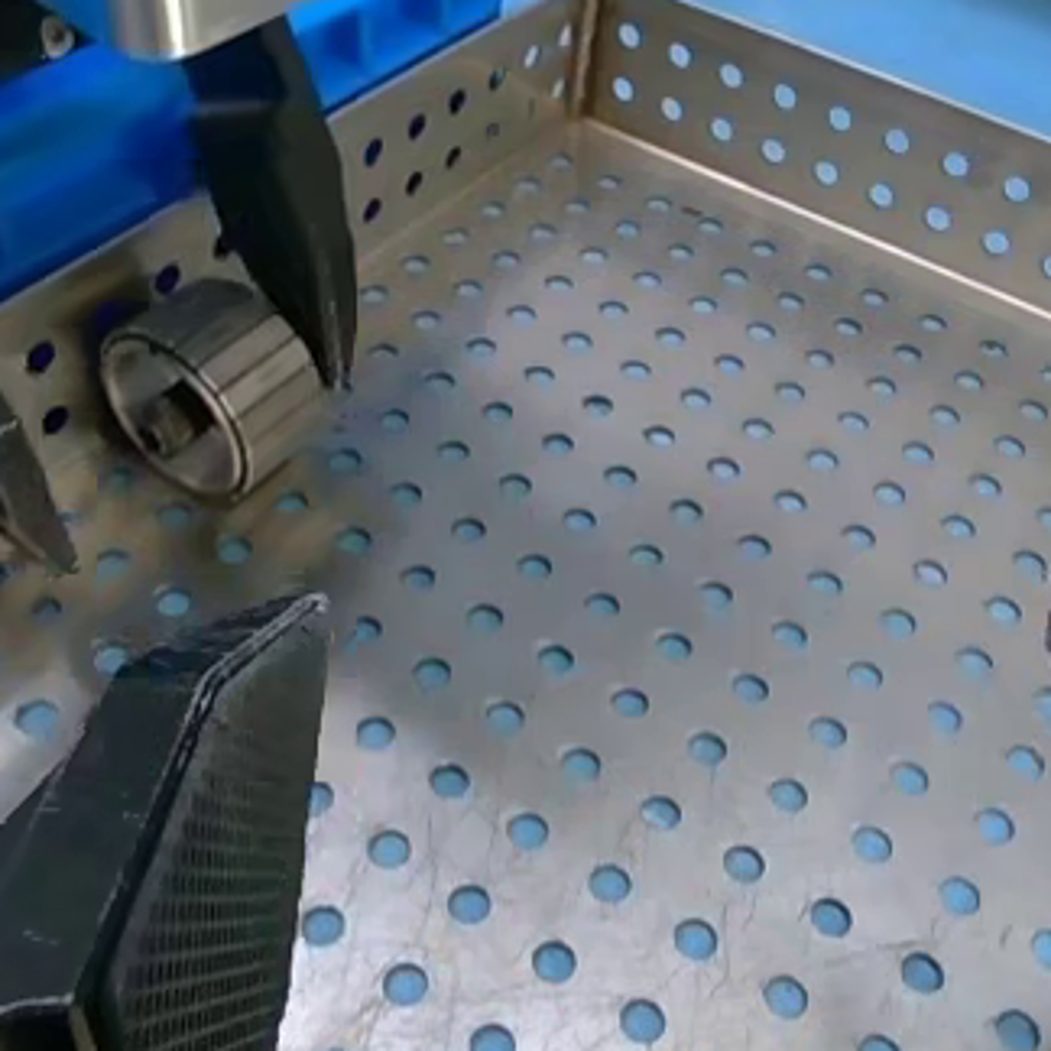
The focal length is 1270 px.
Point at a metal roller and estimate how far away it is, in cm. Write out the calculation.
Pixel: (215, 390)
Edge pixels: (147, 312), (279, 463)
Apparent size = √((279 - 147)² + (463 - 312)²) = 201 px
Real size ≈ 3.4 cm
Depth = focal length × real size / apparent size = 1270 × 3.4 / 201 = 21.5 cm
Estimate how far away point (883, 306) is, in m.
0.290
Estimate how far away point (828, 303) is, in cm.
28.9
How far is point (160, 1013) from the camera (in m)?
0.065
